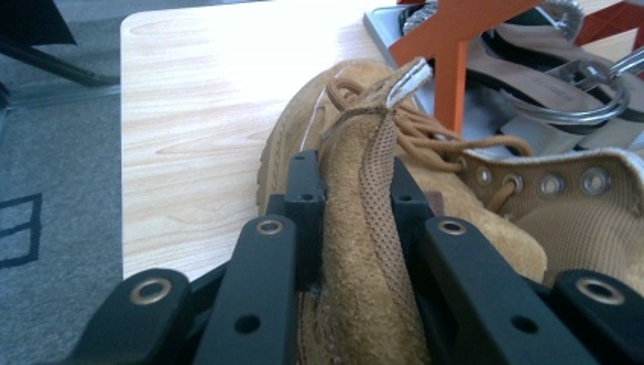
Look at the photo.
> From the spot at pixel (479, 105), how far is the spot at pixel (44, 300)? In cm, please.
Around 98.3 centimeters.
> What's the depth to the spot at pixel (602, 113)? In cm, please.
Around 25.1 centimeters.
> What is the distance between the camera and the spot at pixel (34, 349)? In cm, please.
Around 71.8 centimeters.
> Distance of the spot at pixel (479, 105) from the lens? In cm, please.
Around 32.4 centimeters.
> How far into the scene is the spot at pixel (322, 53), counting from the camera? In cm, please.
Around 35.5 centimeters.
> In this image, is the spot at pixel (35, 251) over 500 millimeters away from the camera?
Yes.
